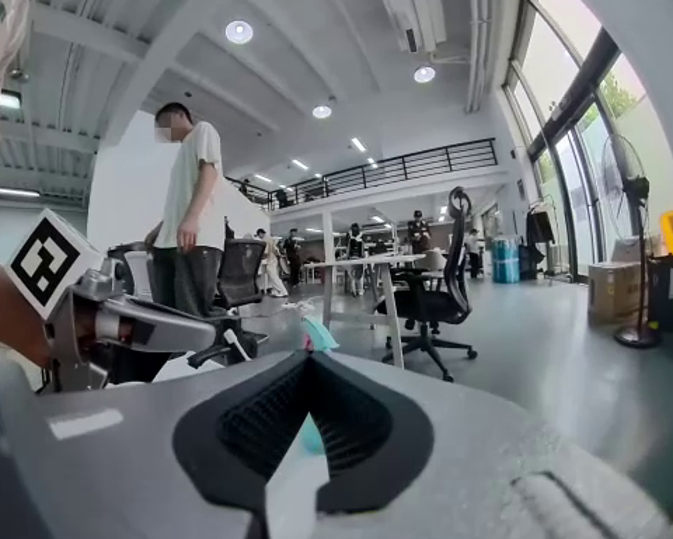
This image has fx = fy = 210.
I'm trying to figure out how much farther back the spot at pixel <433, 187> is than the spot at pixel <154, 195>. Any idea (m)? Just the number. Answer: 2.53
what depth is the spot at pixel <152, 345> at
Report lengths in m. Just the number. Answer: 0.13
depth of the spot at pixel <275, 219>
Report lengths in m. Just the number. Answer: 7.06
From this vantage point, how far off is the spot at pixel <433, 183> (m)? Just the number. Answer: 5.16
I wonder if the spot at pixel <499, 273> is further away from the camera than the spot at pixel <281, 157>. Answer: No
